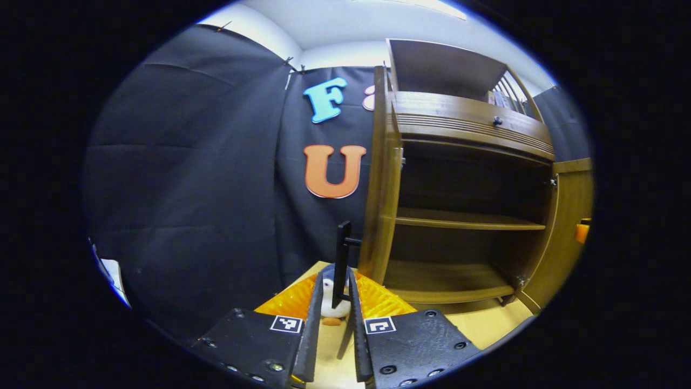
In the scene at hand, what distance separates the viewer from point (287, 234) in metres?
0.89

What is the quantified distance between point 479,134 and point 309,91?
0.92 m

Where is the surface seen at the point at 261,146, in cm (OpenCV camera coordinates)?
(-37.4, -26.1, 68.9)

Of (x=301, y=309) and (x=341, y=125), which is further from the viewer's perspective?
(x=341, y=125)

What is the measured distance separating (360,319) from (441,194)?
2.219 ft

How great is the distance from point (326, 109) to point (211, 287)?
114.4cm

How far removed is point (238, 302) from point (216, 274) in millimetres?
220

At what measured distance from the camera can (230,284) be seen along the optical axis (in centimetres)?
56.7

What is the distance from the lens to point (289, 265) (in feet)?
2.99

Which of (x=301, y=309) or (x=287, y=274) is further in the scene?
(x=287, y=274)

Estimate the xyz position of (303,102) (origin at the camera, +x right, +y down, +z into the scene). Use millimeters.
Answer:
(-227, -613, 827)

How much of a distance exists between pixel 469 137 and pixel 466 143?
0.070 feet

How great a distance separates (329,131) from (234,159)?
19.31 inches

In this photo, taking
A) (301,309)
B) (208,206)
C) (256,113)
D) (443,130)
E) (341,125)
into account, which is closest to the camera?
(301,309)

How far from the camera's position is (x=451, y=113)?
30.7 centimetres

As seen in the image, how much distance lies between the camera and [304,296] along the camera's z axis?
0.10 metres

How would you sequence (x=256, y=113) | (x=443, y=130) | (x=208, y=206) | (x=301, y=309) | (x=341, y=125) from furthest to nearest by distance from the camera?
1. (x=341, y=125)
2. (x=256, y=113)
3. (x=208, y=206)
4. (x=443, y=130)
5. (x=301, y=309)

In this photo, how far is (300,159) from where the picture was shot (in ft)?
2.74

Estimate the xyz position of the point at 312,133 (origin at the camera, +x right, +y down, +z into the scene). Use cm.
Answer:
(-16.3, -38.1, 83.6)

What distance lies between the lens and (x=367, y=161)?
2.614ft

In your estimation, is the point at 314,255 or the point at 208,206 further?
the point at 314,255

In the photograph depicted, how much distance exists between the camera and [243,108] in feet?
1.89

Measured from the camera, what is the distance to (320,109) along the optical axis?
32.34 inches
